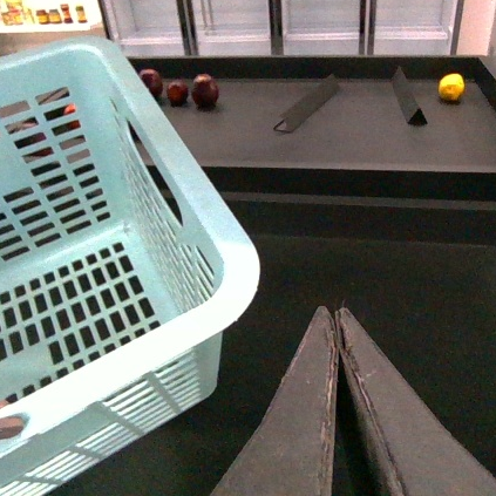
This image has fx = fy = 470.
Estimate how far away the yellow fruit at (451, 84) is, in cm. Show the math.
Actual size ≈ 8.2 cm
Edge pixels: (451, 73), (451, 103)
Apparent size = 103 − 73 = 30 px
Distance = focal length × actual size / apparent size = 470 × 8.2 / 30 = 128.5 cm
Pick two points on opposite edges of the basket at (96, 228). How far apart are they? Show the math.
Actual size ≈ 32.7 cm
Edge pixels: (89, 36), (89, 467)
Apparent size = 467 − 36 = 431 px
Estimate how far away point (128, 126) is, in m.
0.344
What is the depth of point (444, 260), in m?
0.719
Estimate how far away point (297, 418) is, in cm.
6.7
